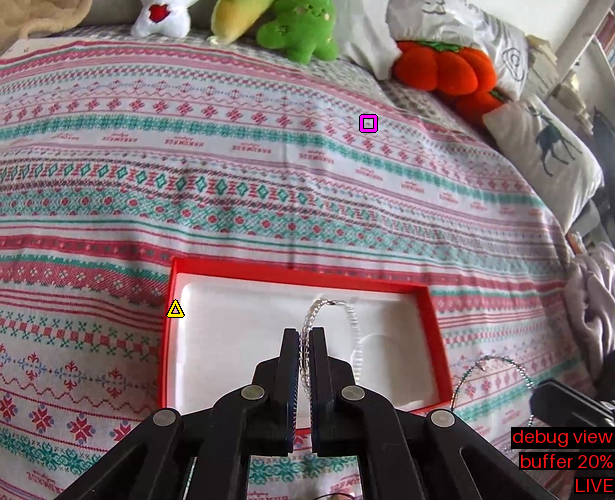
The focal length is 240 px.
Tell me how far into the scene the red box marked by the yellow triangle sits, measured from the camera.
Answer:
143 mm.
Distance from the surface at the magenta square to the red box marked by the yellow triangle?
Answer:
341 mm.
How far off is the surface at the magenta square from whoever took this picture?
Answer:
355 mm.
